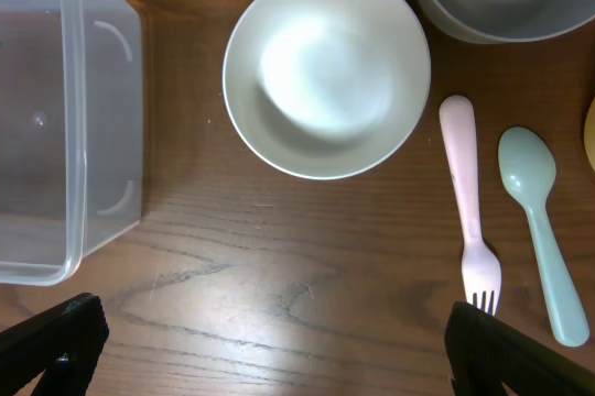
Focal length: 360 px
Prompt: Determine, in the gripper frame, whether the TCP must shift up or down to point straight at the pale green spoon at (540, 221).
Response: down

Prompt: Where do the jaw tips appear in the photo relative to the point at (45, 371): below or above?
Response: above

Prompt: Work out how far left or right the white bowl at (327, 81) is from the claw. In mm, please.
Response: right 39 mm

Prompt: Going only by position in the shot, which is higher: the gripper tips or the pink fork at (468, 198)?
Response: the pink fork at (468, 198)

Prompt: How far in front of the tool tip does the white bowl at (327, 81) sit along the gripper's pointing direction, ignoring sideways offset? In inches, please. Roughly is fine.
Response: 7 in

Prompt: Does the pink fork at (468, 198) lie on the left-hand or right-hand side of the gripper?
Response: right

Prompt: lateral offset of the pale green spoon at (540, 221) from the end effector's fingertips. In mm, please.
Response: right 184 mm

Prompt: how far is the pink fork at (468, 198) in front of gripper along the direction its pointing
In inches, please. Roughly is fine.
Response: 6 in

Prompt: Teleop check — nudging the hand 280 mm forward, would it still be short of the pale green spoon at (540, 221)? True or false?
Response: false

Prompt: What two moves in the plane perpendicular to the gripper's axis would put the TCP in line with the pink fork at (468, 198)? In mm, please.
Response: right 136 mm, down 32 mm

